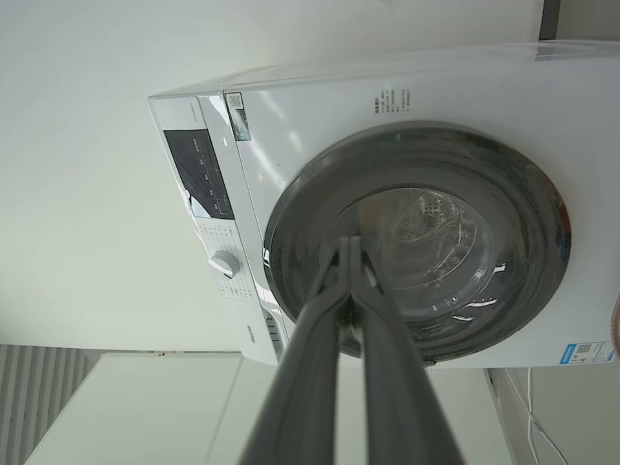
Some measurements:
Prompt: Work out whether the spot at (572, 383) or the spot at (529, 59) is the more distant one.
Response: The spot at (572, 383).

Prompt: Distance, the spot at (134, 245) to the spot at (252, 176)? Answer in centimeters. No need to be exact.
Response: Around 109 centimetres.

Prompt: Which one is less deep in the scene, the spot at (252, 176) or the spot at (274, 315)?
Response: The spot at (252, 176).

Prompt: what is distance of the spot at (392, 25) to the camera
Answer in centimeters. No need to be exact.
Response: Around 86 centimetres.

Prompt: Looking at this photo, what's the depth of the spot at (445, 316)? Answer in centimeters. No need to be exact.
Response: Around 61 centimetres.

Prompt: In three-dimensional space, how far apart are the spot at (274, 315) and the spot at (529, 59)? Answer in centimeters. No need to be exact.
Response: Around 60 centimetres.

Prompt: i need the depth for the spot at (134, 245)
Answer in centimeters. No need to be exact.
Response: Around 139 centimetres.

